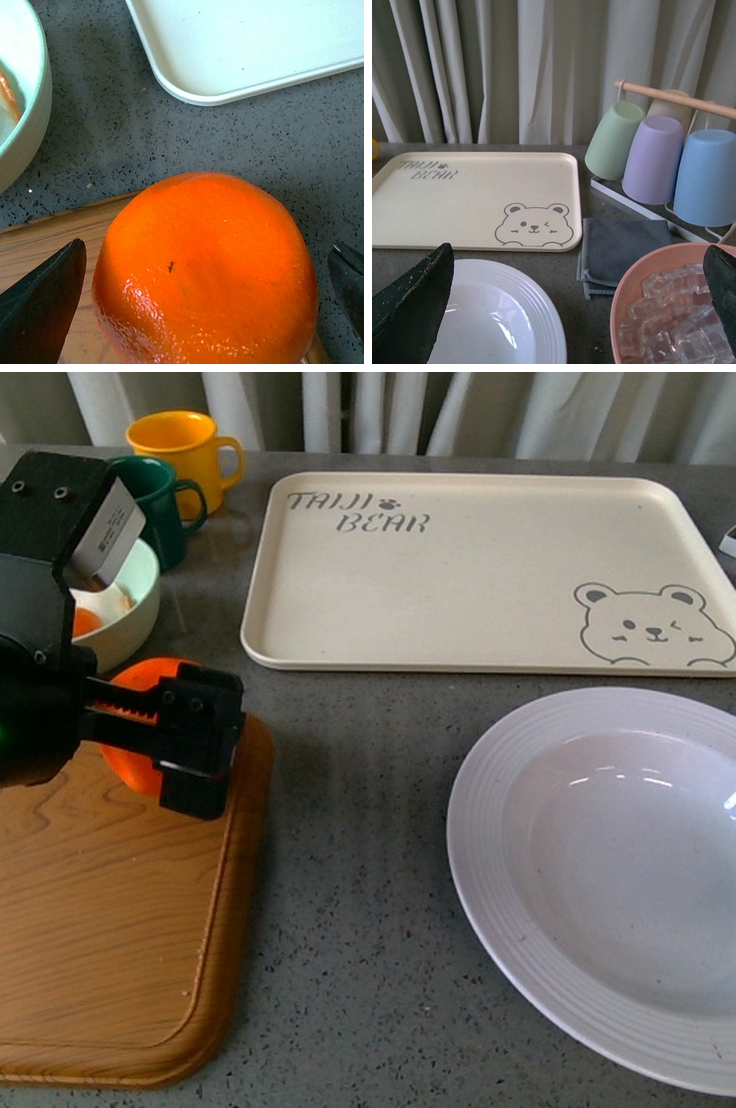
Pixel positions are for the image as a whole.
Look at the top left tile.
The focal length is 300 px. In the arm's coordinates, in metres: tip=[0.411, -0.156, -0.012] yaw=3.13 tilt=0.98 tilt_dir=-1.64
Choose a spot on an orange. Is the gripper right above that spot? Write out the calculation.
Orange: pixel (204, 265)
Where the gripper would land: (204, 250)
Offset right in the picture ≈ -0.004 m
Offset up in the picture ≈ -0.009 m
Picture right, in the arm's axes = (cos(yaw), sin(yaw)) = (cos(3.13), sin(3.13)) = (-1.000, 0.012)
Picture up, in the arm's axes = (-sin(yaw), cos(yaw)) = (-0.012, -1.000)
Move = offset right × picture right + offset up × picture up = -0.004 × (-1.000, 0.012) + (-0.009) × (-0.012, -1.000) = (0.004, 0.009) m
Goal = tip + move = (0.411, -0.156) + (0.004, 0.009) = (0.415, -0.147) m
Length of the move = √(0.004² + 0.009²) = 0.010 m
Lined up (within 0.02 m)? 0.010 < 0.02, so yes
